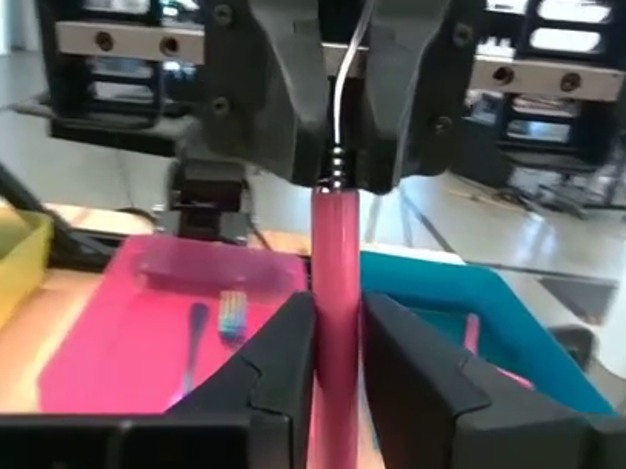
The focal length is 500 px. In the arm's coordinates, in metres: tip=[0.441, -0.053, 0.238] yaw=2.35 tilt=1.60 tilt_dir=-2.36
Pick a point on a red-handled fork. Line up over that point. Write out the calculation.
Red-handled fork: pixel (334, 299)
Going straight down, the gripper lands at: (342, 308)
Error right in the picture ~ -0.004 m
Error up in the picture ~ -0.010 m
Picture right, in the arm's axes = (cos(yaw), sin(yaw)) = (cos(2.35), sin(2.35)) = (-0.703, 0.711)
Picture up, in the arm's axes = (-sin(yaw), cos(yaw)) = (-0.711, -0.703)
Move = error right * picture right + error up * picture up = -0.004 * (-0.703, 0.711) + (-0.010) * (-0.711, -0.703) = (0.010, 0.004) m
New position = tip + move = (0.441, -0.053) + (0.010, 0.004) = (0.451, -0.049) m
Length of the move = sqrt(0.010**2 + 0.004**2) = 0.011 m
Already lined up (within 0.02 m)? 0.011 < 0.02, so yes
